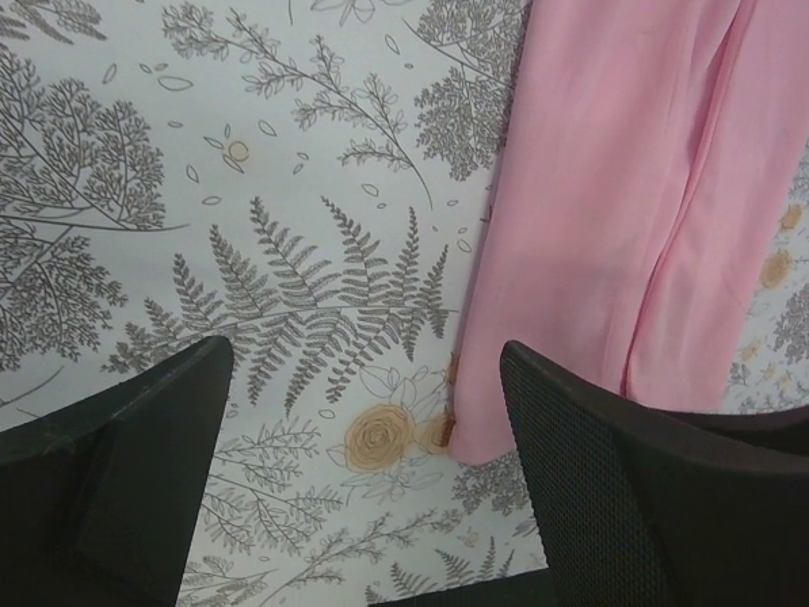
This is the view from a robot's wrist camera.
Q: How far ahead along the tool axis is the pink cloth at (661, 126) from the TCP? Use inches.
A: Around 6.9 inches.
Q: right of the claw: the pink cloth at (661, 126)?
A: Yep.
